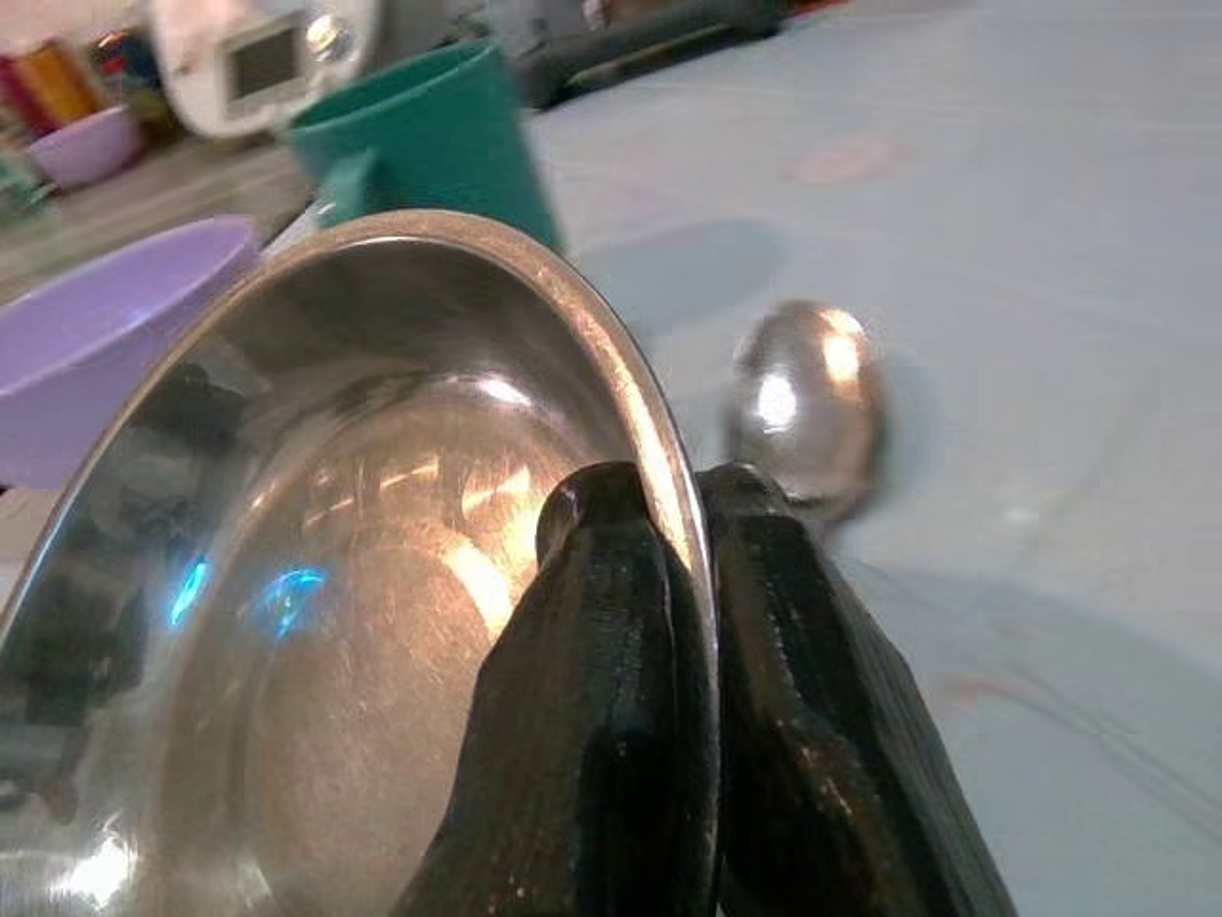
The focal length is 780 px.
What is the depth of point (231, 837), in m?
0.144
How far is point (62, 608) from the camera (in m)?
0.158
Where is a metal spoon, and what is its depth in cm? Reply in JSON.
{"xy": [804, 421], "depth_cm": 17.7}
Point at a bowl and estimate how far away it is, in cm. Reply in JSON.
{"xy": [86, 151], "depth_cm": 94.8}
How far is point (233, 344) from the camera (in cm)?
15.3
